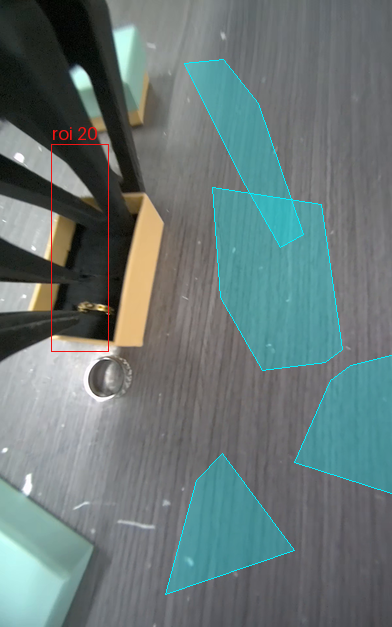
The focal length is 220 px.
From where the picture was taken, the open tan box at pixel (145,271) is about 11.7 cm away.
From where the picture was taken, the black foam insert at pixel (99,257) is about 12.4 cm away.
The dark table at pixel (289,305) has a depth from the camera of 10.8 cm.
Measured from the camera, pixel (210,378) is 10.7 cm away.
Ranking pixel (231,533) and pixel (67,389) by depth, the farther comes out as pixel (67,389).
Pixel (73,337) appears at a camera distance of 10.7 cm.
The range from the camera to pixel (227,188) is 13.3 cm.
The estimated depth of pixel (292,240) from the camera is 11.7 cm.
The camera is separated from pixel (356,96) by 13.2 cm.
